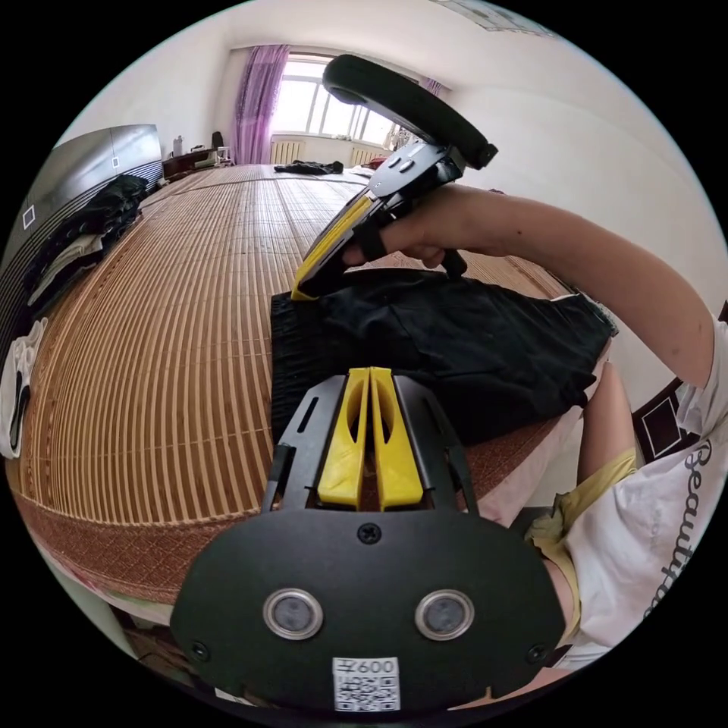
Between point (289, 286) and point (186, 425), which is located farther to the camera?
point (289, 286)

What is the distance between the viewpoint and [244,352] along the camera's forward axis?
251mm

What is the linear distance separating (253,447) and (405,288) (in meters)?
0.337

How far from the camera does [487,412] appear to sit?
26.7 centimetres

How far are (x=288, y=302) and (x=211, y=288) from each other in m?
0.160

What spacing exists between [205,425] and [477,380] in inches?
13.90

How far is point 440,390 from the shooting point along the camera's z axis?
0.266 metres

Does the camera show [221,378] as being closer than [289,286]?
Yes

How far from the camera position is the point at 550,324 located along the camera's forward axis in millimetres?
531

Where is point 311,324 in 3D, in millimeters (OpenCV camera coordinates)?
(-78, -62, 281)

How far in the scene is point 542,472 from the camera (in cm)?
30.4

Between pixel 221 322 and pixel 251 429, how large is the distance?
0.174 meters

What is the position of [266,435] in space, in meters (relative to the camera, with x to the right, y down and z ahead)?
(-0.106, 0.067, 0.202)

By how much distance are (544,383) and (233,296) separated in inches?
22.95

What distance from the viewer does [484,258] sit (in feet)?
2.330

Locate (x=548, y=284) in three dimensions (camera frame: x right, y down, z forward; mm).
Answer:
(886, -422, 787)

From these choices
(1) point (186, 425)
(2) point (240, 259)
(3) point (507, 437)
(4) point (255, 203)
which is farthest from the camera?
(4) point (255, 203)

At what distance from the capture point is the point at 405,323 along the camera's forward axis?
32.2 centimetres

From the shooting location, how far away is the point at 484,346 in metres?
0.342

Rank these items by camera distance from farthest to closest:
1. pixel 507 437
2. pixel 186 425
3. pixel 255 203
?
1. pixel 255 203
2. pixel 507 437
3. pixel 186 425

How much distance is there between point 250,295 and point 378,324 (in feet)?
0.709

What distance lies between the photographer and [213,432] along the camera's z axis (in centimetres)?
18.6

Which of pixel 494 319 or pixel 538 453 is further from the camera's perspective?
pixel 494 319
